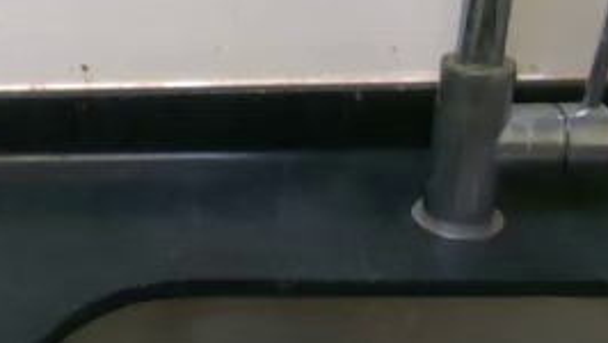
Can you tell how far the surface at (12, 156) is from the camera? I'd estimate 18.8 in.
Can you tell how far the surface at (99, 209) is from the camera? I'd estimate 17.1 in.
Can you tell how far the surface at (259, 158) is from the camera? I'd estimate 19.4 in.
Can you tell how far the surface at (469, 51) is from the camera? I'd estimate 16.0 in.
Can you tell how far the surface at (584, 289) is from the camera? I'd estimate 15.5 in.
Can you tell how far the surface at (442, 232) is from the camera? I'd estimate 16.7 in.
